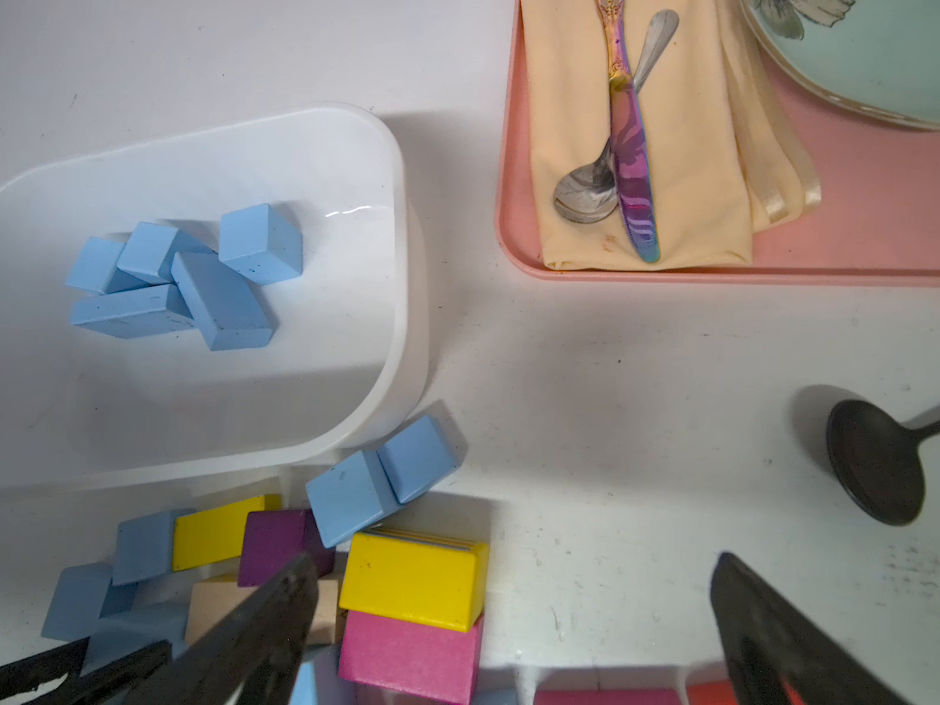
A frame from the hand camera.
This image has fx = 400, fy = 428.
Viewing this image upside down (turned, not mirrored), which side of the pink block at (406, 657) is the blue block at (261, 241) on, right or left? Answer: right
If a cloth were dragged sideways across the view toward the left, which would be the final one it met, the blue block at (261, 241) or the pink block at (406, 657)? Answer: the blue block
Scanning this photo from bottom to top, which of the pink block at (406, 657) or the blue block at (261, 241) do you reach last? Answer: the blue block
